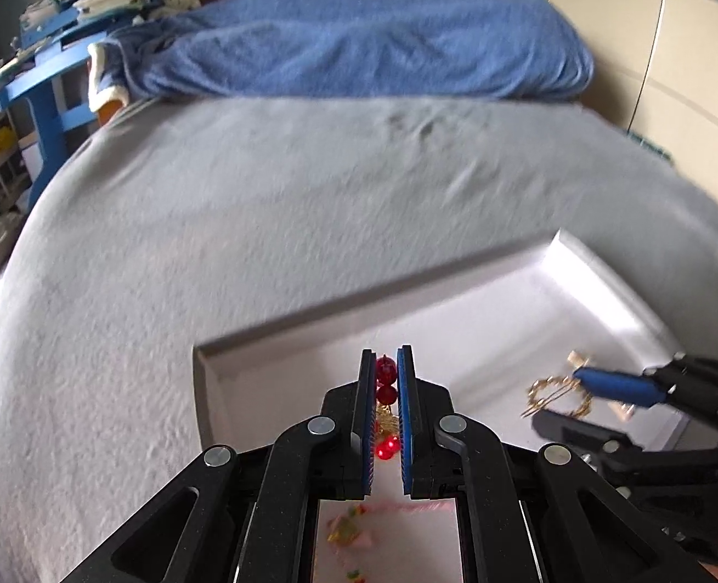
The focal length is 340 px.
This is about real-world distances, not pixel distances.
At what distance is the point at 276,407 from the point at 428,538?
0.367 ft

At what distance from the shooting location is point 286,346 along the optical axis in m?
0.203

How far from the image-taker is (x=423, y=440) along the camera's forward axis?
75mm

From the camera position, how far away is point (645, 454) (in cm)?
8.6

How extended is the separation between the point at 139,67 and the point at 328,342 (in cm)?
83.0

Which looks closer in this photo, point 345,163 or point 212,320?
point 212,320

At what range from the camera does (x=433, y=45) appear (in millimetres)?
681

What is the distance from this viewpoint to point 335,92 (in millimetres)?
689

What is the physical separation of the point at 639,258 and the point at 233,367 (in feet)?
1.363

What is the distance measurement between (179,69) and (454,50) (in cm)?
68.3

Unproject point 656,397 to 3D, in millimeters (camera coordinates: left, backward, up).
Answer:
(-154, -119, -59)

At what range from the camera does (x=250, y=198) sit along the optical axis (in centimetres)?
34.4

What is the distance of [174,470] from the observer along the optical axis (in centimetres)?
15.6

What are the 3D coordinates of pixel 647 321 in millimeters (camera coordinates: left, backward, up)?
(-217, -186, -26)

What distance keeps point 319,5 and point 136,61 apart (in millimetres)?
525

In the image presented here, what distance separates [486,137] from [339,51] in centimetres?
42.8

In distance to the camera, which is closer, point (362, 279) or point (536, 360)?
point (536, 360)

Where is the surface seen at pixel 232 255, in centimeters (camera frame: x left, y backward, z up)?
(11.3, -28.4, 3.0)

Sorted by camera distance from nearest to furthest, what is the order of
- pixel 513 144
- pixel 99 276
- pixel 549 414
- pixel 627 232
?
pixel 549 414 → pixel 99 276 → pixel 627 232 → pixel 513 144

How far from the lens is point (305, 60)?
2.116ft

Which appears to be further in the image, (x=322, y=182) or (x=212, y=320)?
(x=322, y=182)

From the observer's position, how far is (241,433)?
6.86 inches

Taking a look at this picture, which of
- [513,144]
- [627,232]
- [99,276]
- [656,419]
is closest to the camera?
[656,419]
